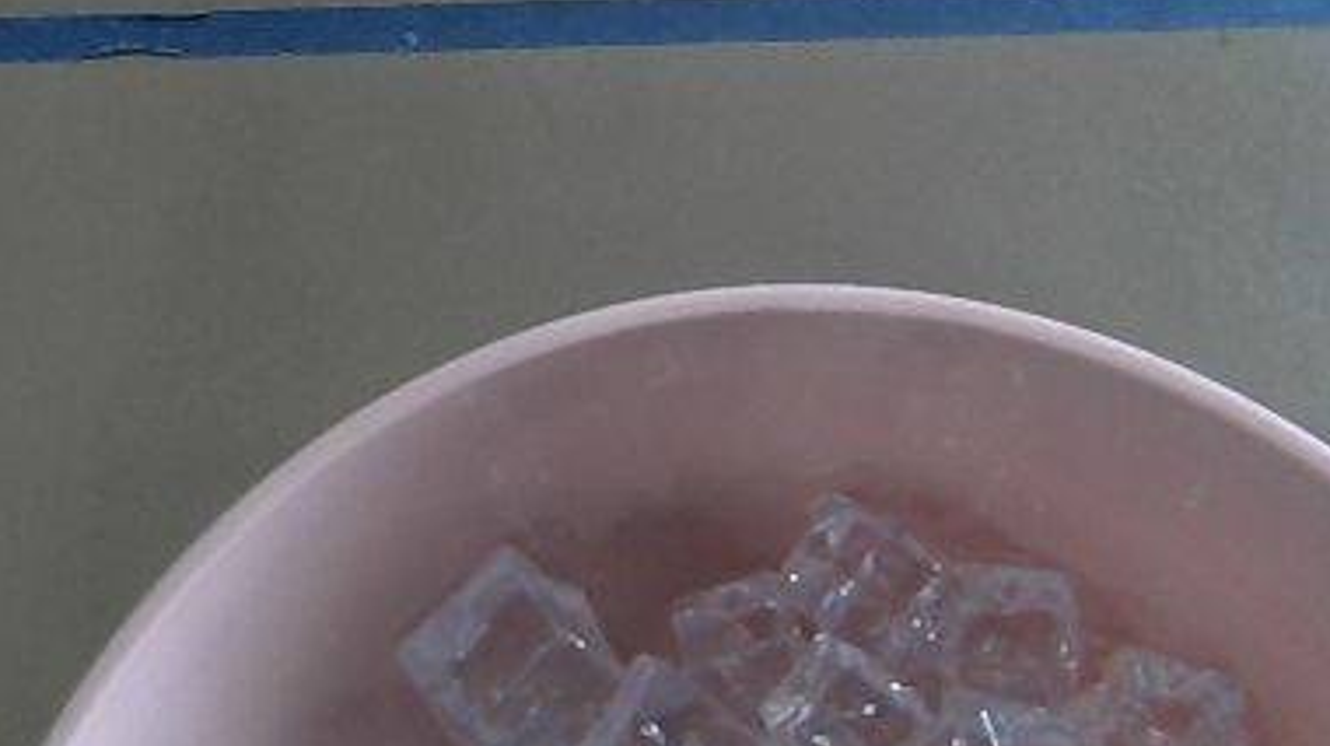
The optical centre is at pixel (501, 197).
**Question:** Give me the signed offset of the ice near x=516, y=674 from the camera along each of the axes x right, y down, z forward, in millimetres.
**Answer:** (2, 72, 244)

